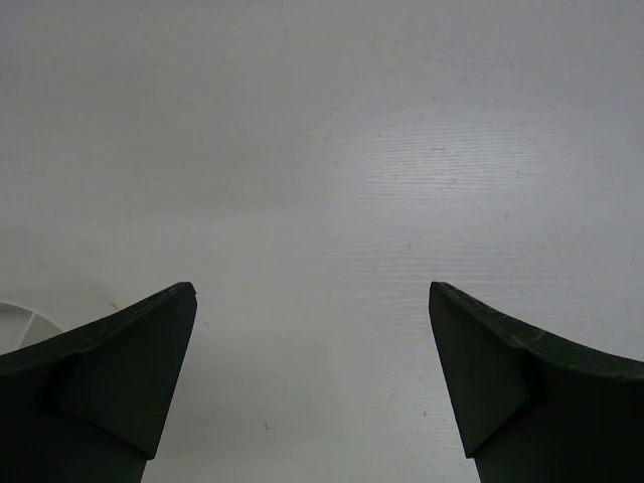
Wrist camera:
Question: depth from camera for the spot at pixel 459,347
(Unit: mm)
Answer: 117 millimeters

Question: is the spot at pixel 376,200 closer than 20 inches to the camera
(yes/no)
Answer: Yes

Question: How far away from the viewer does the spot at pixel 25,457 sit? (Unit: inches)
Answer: 2.7 inches

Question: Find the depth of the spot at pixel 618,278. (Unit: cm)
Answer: 33.9 centimeters

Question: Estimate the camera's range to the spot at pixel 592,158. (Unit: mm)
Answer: 339 millimeters

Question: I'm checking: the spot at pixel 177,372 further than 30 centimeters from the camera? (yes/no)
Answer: No

